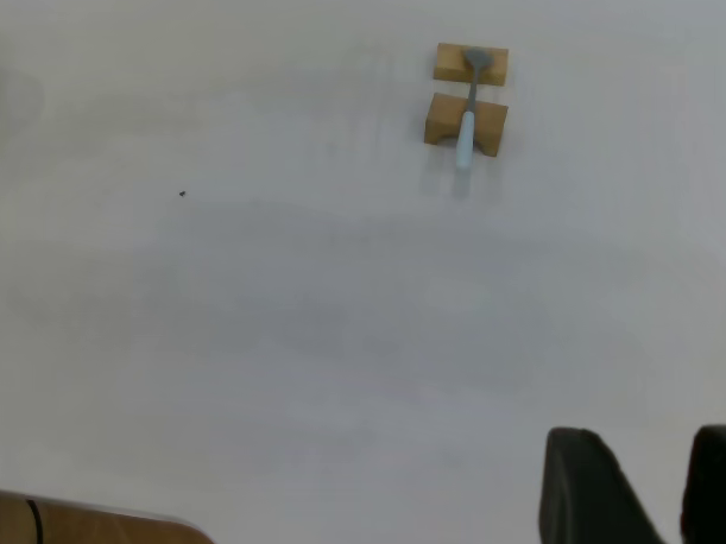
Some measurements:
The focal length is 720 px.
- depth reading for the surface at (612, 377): 490 mm
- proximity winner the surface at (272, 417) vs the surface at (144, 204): the surface at (272, 417)
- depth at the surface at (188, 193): 564 mm
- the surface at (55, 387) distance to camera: 485 mm
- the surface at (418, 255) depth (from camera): 537 mm
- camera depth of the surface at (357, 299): 518 mm
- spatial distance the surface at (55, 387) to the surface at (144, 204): 153 mm
